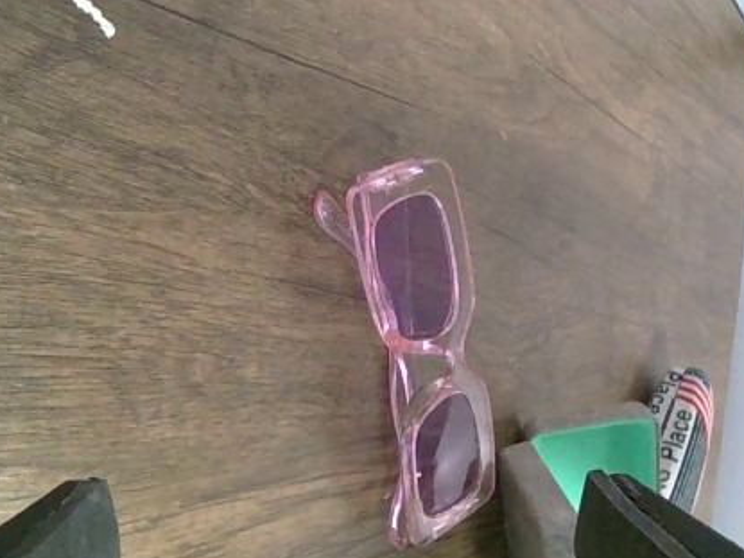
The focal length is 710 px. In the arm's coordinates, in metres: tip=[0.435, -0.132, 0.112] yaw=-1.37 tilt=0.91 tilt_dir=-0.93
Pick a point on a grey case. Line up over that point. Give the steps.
Grey case: at (553, 542)
Spot straight below the gripper: (12, 387)
Offset right in the image ≈ 0.186 m
Offset up in the image ≈ -0.095 m
Image right, in the arm's axes = (cos(yaw), sin(yaw)) = (cos(-1.37), sin(-1.37)) = (0.199, -0.980)
Image up, in the arm's axes = (-sin(yaw), cos(yaw)) = (0.980, 0.199)
Move = offset right · image right + offset up · image up = 0.186 · (0.199, -0.980) + (-0.095) · (0.980, 0.199) = (-0.056, -0.201) m
Target = tip + move = (0.435, -0.132) + (-0.056, -0.201) = (0.379, -0.333) m
Length of the move = √((-0.056)² + (-0.201)²) = 0.209 m
Lined up already (within 0.02 m)? 0.209 ≥ 0.02, so no
